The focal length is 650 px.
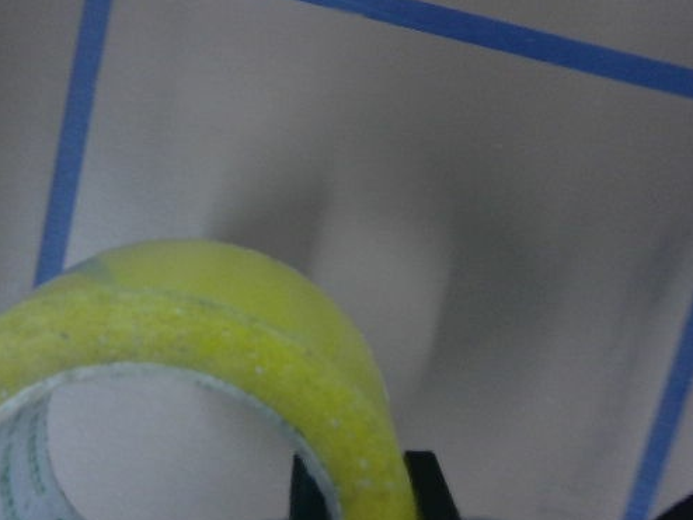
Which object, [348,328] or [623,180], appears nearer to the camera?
[348,328]

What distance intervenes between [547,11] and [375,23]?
0.06 m

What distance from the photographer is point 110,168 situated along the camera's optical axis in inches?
9.32

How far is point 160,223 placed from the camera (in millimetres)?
239

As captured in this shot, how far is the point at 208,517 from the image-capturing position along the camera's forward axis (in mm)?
258

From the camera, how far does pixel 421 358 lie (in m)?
0.25

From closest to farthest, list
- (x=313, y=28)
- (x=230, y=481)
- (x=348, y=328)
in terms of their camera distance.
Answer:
(x=348, y=328) → (x=313, y=28) → (x=230, y=481)

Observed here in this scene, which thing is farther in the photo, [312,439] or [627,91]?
[627,91]

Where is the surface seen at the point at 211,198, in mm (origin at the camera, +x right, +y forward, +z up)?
(-50, 239, 23)

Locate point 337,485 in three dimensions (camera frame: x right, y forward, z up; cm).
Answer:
(-0.2, 12.3, -4.3)

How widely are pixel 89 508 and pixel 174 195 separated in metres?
0.13

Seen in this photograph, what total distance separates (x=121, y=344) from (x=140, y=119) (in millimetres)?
144

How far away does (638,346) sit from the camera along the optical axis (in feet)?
0.82

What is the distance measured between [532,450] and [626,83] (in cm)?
14.1

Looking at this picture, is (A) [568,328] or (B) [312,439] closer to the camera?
(B) [312,439]

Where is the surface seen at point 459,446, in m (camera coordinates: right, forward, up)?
(0.044, 0.255, -0.072)

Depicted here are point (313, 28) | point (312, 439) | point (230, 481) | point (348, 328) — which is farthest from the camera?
point (230, 481)

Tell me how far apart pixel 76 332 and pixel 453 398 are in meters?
0.17

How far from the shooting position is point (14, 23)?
228mm

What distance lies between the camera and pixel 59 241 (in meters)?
0.24

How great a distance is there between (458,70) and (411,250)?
6.6 centimetres

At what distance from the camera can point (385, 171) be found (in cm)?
23.9

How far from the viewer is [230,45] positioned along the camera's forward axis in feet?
0.76
